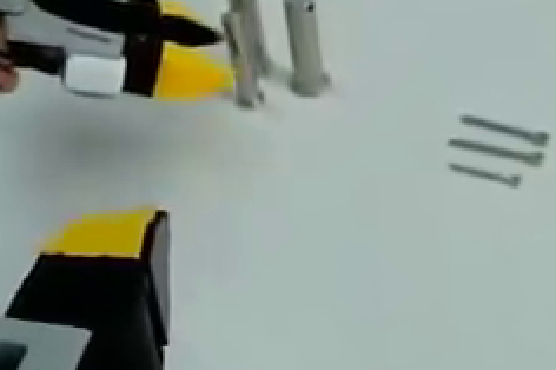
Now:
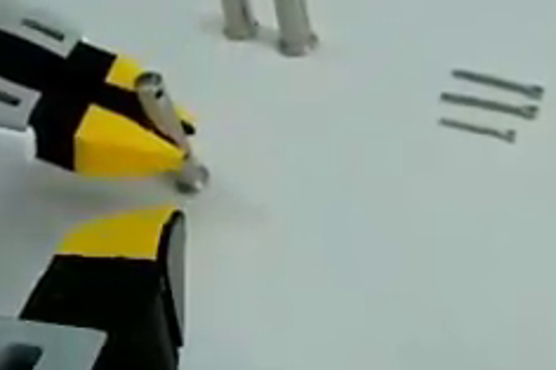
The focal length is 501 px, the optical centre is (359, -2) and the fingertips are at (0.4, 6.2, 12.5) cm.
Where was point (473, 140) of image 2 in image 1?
[479, 186]
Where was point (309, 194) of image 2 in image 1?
[319, 232]
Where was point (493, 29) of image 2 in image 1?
[501, 74]
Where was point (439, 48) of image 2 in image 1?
[445, 88]
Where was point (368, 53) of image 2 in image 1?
[378, 92]
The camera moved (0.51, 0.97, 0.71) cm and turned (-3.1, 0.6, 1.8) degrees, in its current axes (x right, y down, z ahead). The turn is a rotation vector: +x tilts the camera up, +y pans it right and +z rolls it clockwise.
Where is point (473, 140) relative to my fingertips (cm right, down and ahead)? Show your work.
Match in image 1: (479, 186)
Lens distortion: too large to triangulate
Depth: about 23.0 cm
Right of the camera: about 5.5 cm
Down from the camera: about 6.9 cm
From the fingertips = (right, down, depth) - fingertips = (5.5, 6.9, 23.0) - (0.4, 6.2, 12.5) = (5.1, 0.7, 10.5) cm
Would closing now pinch that exact spot? no
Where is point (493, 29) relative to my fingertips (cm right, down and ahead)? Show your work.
Match in image 1: (501, 74)
Lens distortion: too large to triangulate
Depth: about 31.2 cm
Right of the camera: about 8.6 cm
Down from the camera: about 2.0 cm
From the fingertips = (right, down, depth) - fingertips = (8.6, 2.0, 31.2) - (0.4, 6.2, 12.5) = (8.2, -4.2, 18.7) cm
Would closing now pinch that exact spot? no
